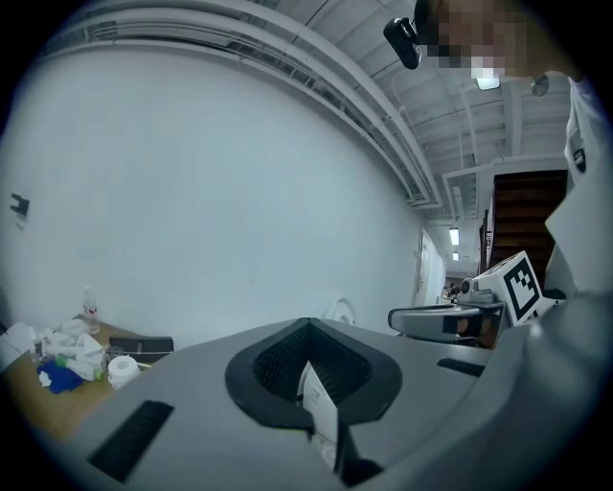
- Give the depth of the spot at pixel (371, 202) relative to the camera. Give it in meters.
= 1.40
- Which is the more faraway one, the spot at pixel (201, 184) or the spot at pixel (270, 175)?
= spot at pixel (270, 175)
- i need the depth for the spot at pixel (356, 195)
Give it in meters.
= 1.26
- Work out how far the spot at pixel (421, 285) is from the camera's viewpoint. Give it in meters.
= 2.48
